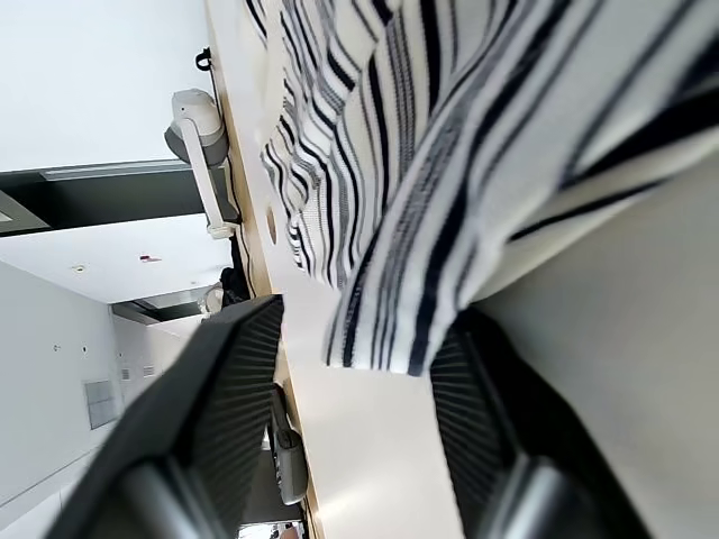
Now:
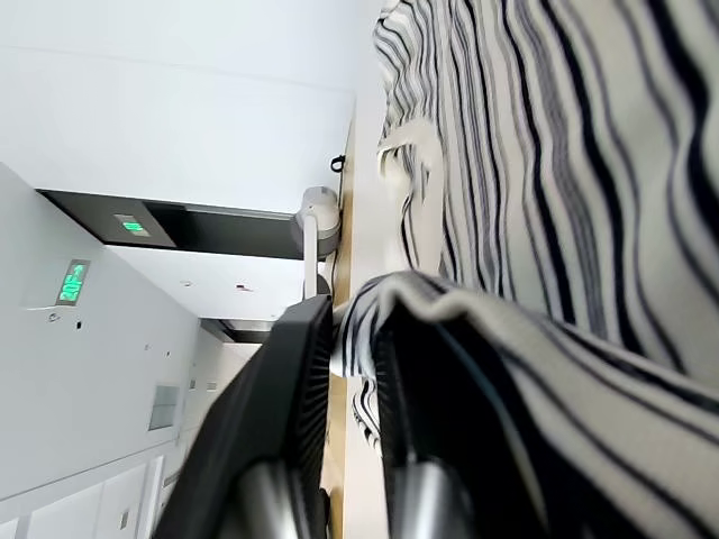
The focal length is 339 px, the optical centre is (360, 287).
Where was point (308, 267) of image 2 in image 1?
[202, 183]
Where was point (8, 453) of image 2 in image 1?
out of view
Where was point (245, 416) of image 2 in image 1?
on the gripper
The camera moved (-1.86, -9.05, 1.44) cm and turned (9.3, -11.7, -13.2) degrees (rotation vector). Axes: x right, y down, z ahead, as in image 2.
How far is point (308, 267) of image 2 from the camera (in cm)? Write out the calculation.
Match in image 1: (202, 183)
Lens distortion: small
Without the rotation = (202, 183) rotated by (-9.3, 11.7, 13.2) degrees = (302, 223)
Parallax in y = 223 − 267 = -44 px
Pixels from centre = 223 − 287 = -64 px
Depth = (focal length × move down − pixels from centre × move ahead) / parallax = (339 × (-9.05) − (-64) × 1.44) / (-44) = (-3067.95 − (-92.16)) / (-44) = -2975.79 / (-44) = 67.6 cm
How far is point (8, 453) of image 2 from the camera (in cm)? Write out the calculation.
Match in image 1: out of view, so can't triangulate
Depth by eye ≈ 186.2 cm
